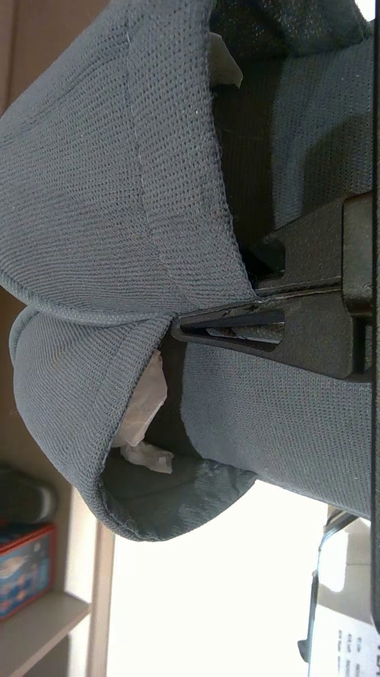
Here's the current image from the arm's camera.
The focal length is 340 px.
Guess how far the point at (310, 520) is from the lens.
24.5 in
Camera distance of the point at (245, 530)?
26.2 in
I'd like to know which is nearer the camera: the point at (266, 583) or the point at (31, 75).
The point at (266, 583)
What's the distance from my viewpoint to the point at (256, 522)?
26.0 in
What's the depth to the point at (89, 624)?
27.5 in
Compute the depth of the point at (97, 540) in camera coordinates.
28.2 in
